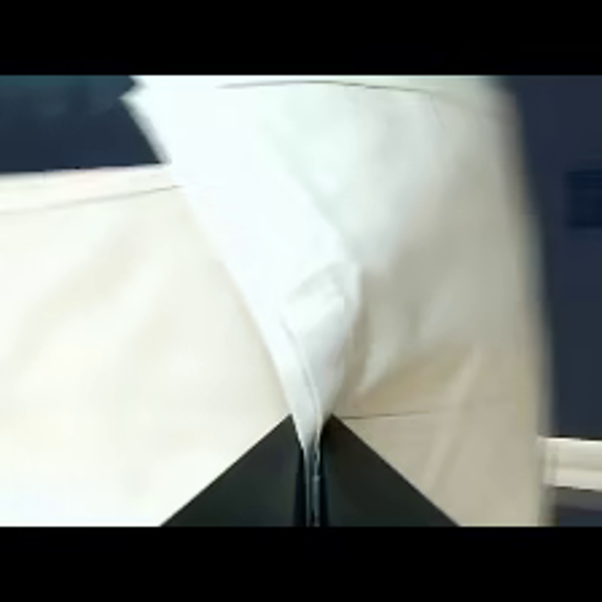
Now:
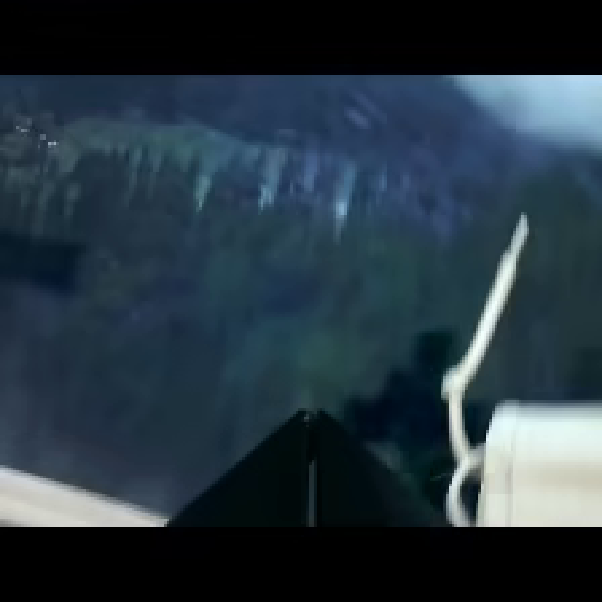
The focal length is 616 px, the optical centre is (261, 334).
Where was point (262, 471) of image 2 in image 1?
on the gripper
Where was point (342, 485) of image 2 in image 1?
on the gripper
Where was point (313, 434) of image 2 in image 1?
on the gripper
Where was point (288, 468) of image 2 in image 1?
on the gripper
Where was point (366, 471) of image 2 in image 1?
on the gripper
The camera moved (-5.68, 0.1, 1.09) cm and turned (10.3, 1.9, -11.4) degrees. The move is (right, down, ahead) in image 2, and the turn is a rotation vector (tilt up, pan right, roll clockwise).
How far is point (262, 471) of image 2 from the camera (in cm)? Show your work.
Same point in image 1: it moves with the camera, so can't triangulate
Estimated depth ~ 12.5 cm
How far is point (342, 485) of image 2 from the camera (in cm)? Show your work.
Same point in image 1: it moves with the camera, so can't triangulate
Estimated depth ~ 12.0 cm
